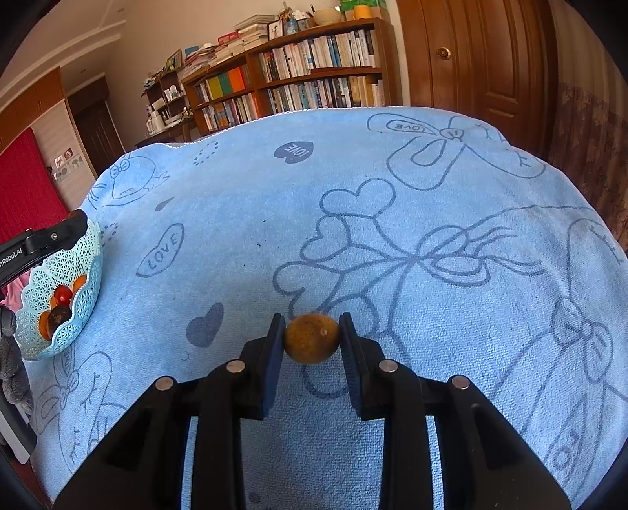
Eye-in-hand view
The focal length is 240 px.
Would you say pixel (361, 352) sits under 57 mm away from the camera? no
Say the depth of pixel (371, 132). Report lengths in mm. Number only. 347
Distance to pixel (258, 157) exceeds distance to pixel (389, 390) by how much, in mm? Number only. 288
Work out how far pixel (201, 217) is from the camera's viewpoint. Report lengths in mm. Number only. 262
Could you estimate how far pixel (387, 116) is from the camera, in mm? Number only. 374
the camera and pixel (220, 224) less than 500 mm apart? yes
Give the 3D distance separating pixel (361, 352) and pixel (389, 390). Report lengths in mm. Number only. 21
